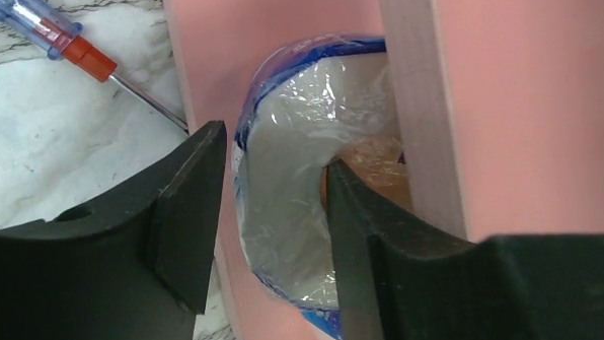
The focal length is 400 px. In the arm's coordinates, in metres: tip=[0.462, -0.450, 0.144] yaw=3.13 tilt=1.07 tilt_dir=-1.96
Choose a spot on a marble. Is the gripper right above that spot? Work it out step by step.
Marble: at (54, 136)
Spot straight below the gripper: (272, 166)
Error right in the picture ~ -0.067 m
Error up in the picture ~ 0.014 m
Picture right, in the arm's axes = (cos(yaw), sin(yaw)) = (cos(3.13), sin(3.13)) = (-1.000, 0.012)
Picture up, in the arm's axes = (-sin(yaw), cos(yaw)) = (-0.012, -1.000)
Move = error right * picture right + error up * picture up = -0.067 * (-1.000, 0.012) + 0.014 * (-0.012, -1.000) = (0.067, -0.015) m
Goal = tip + move = (0.462, -0.450) + (0.067, -0.015) = (0.529, -0.465) m
Length of the move = sqrt(0.067**2 + (-0.015)**2) = 0.069 m
Lined up (within 0.02 m)? 0.069 >= 0.02, so no
